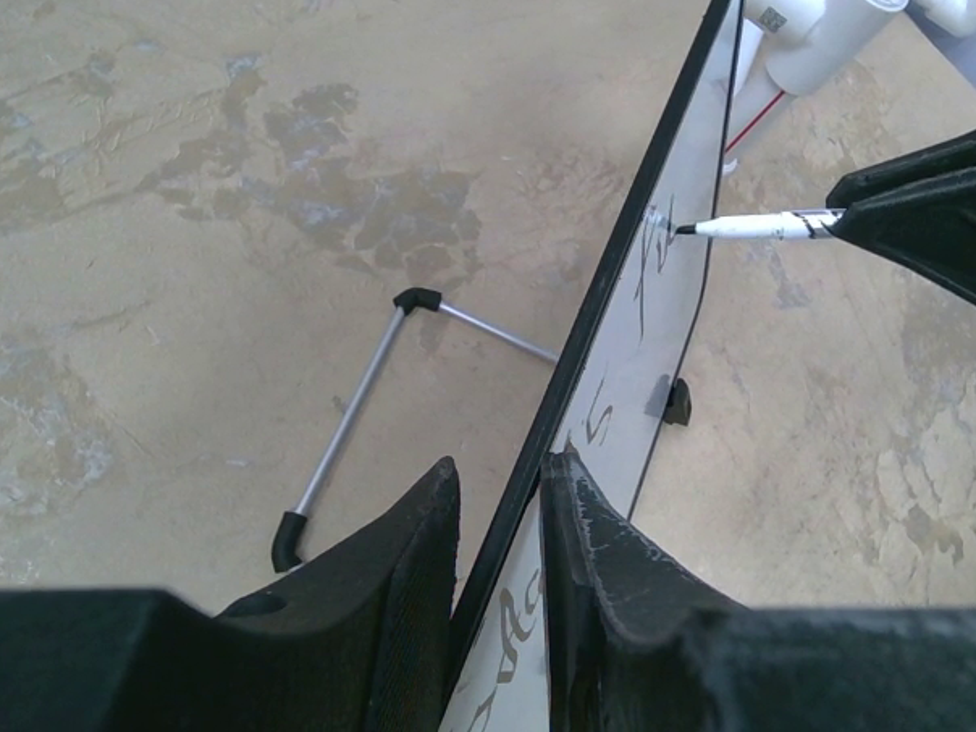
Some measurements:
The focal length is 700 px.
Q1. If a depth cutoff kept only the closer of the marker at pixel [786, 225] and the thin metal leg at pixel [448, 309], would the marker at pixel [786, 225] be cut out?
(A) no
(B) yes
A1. A

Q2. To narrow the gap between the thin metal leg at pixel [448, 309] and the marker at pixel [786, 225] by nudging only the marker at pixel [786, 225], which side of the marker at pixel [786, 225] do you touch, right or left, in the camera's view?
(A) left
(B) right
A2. B

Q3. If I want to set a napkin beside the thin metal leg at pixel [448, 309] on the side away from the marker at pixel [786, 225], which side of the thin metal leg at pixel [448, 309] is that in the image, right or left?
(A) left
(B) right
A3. A

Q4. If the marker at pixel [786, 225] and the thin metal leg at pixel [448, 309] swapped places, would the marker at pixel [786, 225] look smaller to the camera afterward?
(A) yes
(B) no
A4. A

